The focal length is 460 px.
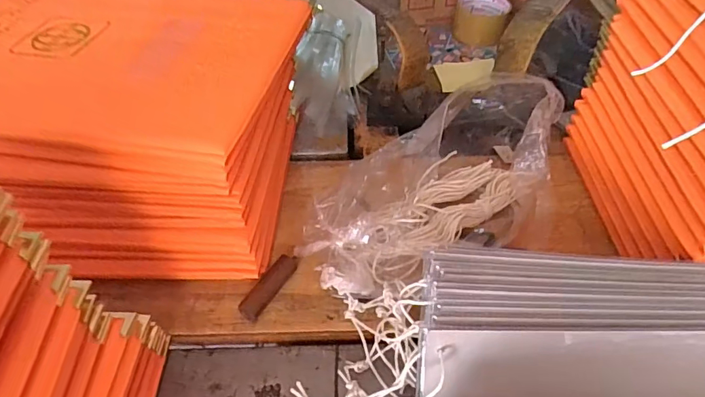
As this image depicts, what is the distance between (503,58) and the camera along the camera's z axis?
58.9cm

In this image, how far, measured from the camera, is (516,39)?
574 mm

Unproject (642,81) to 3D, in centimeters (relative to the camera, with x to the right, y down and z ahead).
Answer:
(25.4, -10.3, 40.0)

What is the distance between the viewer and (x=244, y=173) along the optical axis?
1.210ft

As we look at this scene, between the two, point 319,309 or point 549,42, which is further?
point 549,42

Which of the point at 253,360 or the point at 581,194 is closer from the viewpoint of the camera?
the point at 253,360

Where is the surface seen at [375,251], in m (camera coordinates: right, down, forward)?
(0.022, 0.049, 0.420)

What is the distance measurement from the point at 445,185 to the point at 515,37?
0.234 metres

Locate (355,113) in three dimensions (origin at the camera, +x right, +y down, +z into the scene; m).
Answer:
(0.004, -0.112, 0.600)

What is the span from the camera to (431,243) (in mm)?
435

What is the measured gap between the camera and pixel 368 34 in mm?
746

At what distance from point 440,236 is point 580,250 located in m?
0.143

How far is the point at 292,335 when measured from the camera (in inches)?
16.02

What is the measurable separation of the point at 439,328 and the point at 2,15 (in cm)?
50.9

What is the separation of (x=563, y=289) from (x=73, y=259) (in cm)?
37.8

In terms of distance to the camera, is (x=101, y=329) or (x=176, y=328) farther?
(x=176, y=328)

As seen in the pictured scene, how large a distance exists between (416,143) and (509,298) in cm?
15.3

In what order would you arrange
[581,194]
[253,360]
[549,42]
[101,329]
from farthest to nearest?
[549,42] > [581,194] > [253,360] > [101,329]

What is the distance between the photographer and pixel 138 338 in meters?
0.332

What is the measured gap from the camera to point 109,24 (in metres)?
0.433

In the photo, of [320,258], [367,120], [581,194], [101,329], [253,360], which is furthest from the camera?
[367,120]

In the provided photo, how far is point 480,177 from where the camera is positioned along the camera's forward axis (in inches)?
19.46

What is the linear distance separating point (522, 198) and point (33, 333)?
407mm
